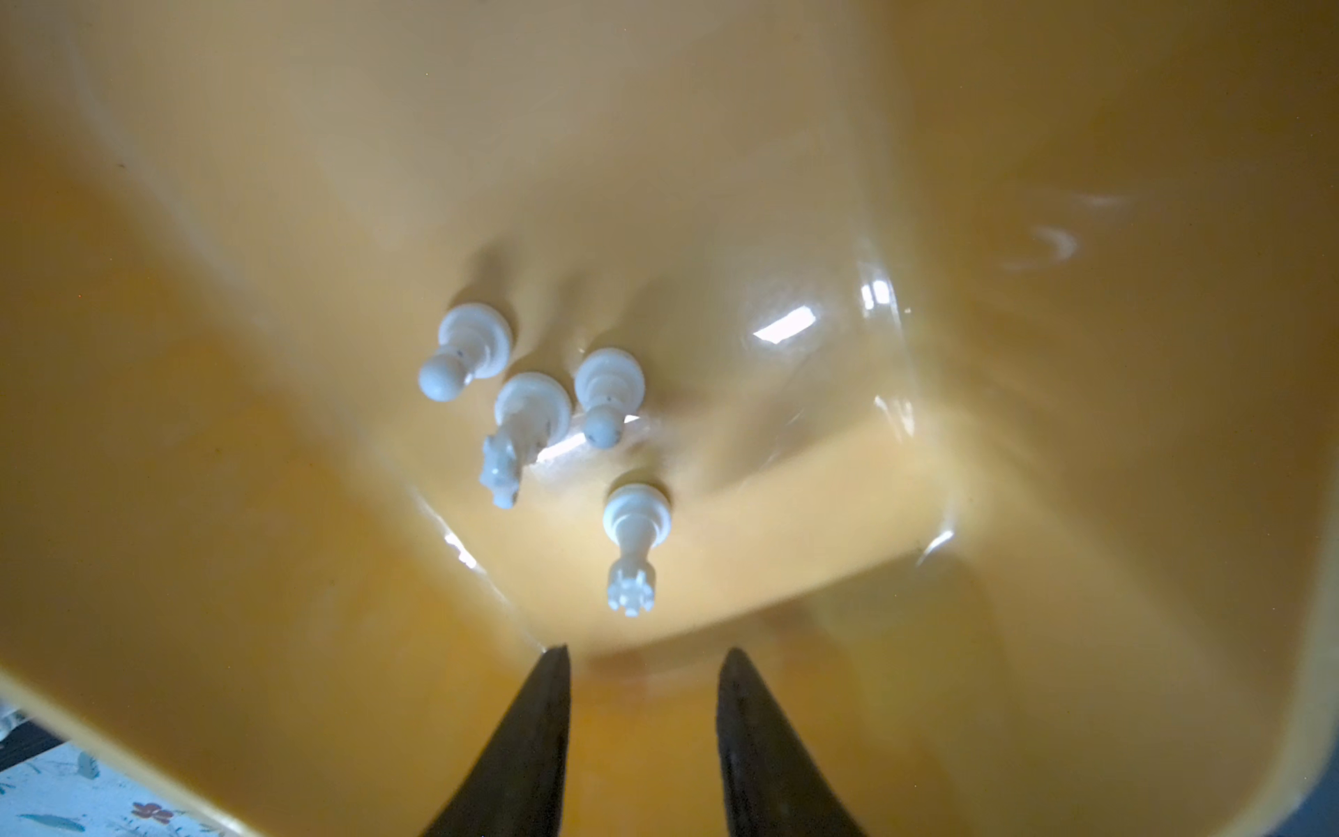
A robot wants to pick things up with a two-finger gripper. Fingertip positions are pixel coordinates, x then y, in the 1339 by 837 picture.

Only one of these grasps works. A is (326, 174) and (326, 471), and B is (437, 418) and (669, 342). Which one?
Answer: B

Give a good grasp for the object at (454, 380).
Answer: [[411, 285], [672, 441]]

